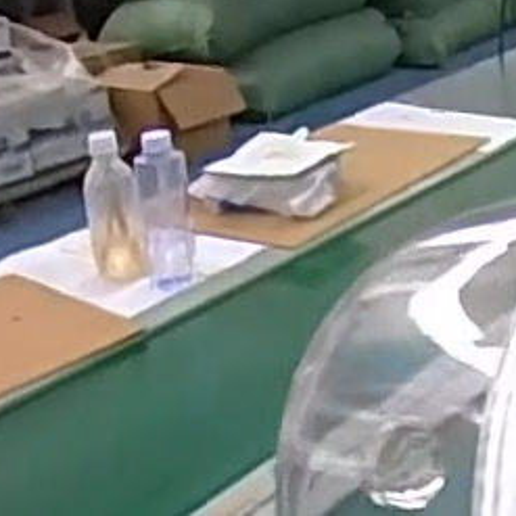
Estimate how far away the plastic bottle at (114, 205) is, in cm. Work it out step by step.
Endpoints: (101, 130), (123, 283)
True span ≈ 18.5 cm
Span in pixels = √((123 - 101)² + (283 - 130)²) = 155 px
Focal length ≈ 1210 px
Depth = focal length × true span / span in pixels = 1210 × 18.5 / 155 = 144.4 cm
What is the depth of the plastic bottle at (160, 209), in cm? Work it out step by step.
Endpoints: (154, 129), (177, 287)
True span ≈ 18.6 cm
Span in pixels = √((177 - 154)² + (287 - 129)²) = 160 px
Depth = focal length × true span / span in pixels = 1210 × 18.6 / 160 = 140.7 cm
